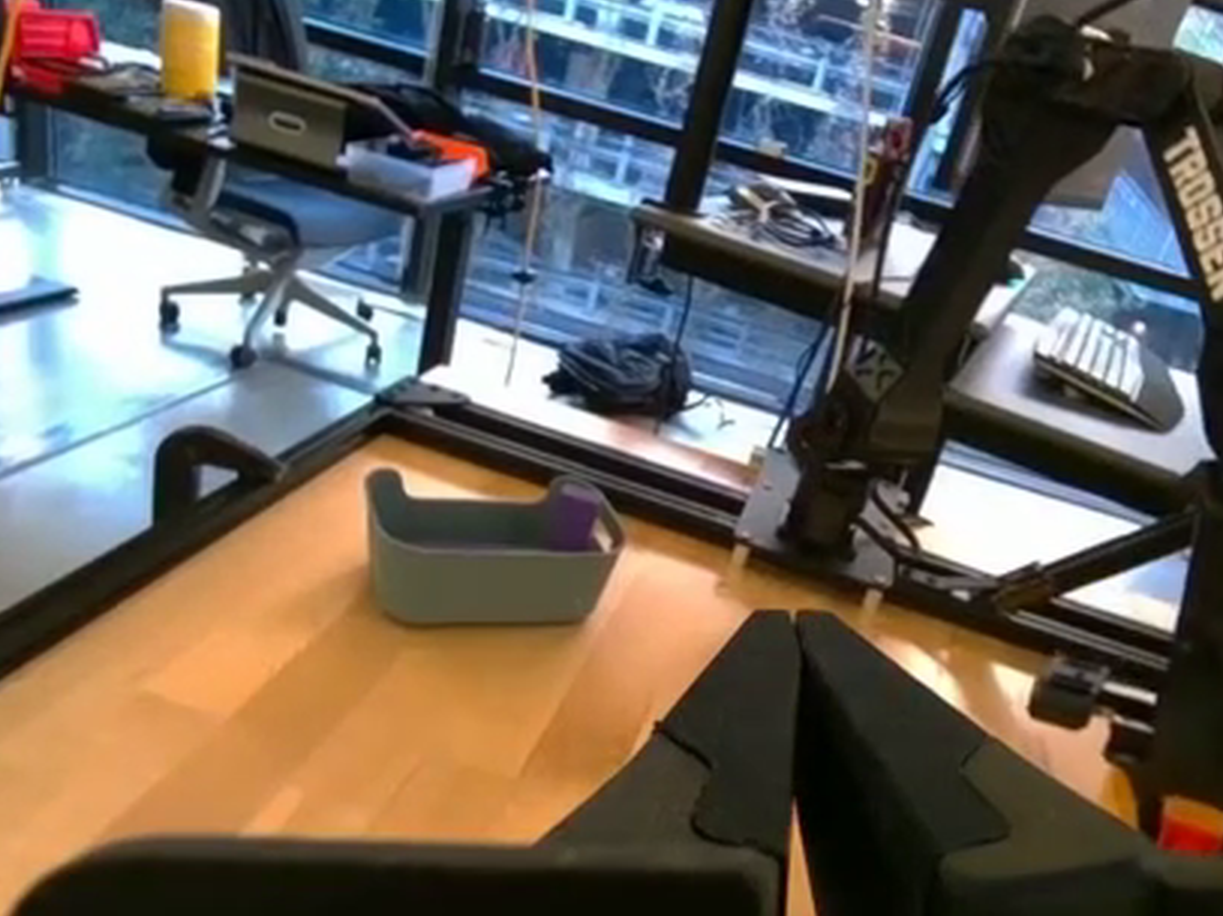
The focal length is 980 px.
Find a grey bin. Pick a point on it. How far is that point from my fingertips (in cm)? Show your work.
Where the fingertips would meet: at (793, 657), depth ~ 11.0 cm
Grey bin: at (470, 566), depth ~ 56.6 cm
Forward = object depth - fingertip depth = 56.6 - 11.0 = 45.6 cm
Right of the fingertips ~ -14.6 cm
Down from the fingertips ~ 2.7 cm
Straight-line distance = sqrt(forward**2 + right**2 + down**2) = sqrt(45.6**2 + (-14.6)**2 + 2.7**2) = 48.0 cm
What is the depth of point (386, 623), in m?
0.573
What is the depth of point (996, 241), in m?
0.633
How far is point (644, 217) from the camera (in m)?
1.203
